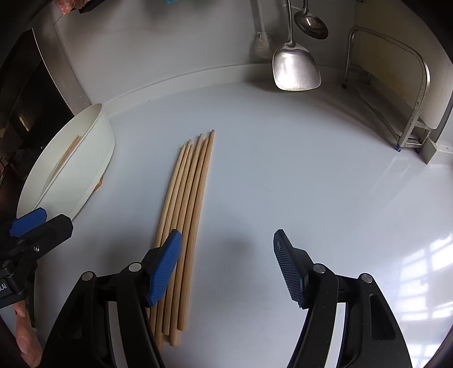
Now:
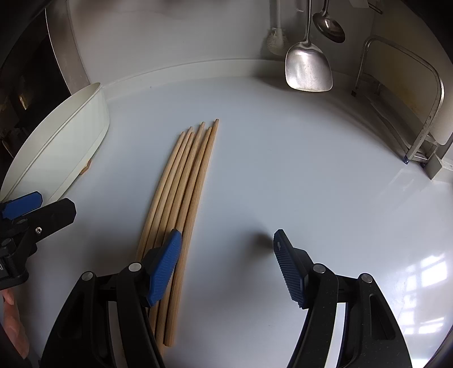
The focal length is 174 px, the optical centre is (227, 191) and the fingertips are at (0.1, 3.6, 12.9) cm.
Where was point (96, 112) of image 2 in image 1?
[102, 132]
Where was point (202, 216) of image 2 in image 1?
[205, 220]
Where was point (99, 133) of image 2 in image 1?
[107, 152]
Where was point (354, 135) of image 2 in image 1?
[345, 129]
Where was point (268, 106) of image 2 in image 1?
[260, 110]
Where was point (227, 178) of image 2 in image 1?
[224, 183]
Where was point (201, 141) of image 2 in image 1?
[200, 152]
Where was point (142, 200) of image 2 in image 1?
[153, 211]
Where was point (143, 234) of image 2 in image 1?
[156, 240]
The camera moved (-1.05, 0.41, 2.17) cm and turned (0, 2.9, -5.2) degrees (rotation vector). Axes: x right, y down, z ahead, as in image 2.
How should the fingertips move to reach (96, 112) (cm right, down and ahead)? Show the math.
Same point in image 1: (102, 132)
Lens distortion: too large to triangulate
Depth by eye: about 17.4 cm
Right of the camera: about -18.3 cm
Down from the camera: about -11.2 cm
Offset = (right, down, depth) - fingertips = (-18.3, -11.2, 17.4) - (0.1, 3.6, 12.9) = (-18.4, -14.8, 4.5) cm
Between the fingers? no
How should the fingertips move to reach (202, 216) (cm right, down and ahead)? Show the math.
Same point in image 1: (205, 220)
Lens distortion: small
Corrected for the turn = (205, 220) rotated by (0, -2.9, 5.2) degrees = (193, 218)
Parallax in x = 193 - 202 = -9 px, too small to triangulate
Depth by eye: about 13.9 cm
Right of the camera = (x - centre x) * depth / focal length = (202 - 227) * 13.9 / 174 = -2.0 cm
Down from the camera = (y - centre y) * depth / focal length = (216 - 191) * 13.9 / 174 = 2.0 cm
Offset = (right, down, depth) - fingertips = (-2.0, 2.0, 13.9) - (0.1, 3.6, 12.9) = (-2.1, -1.6, 1.0) cm
Between the fingers? maybe
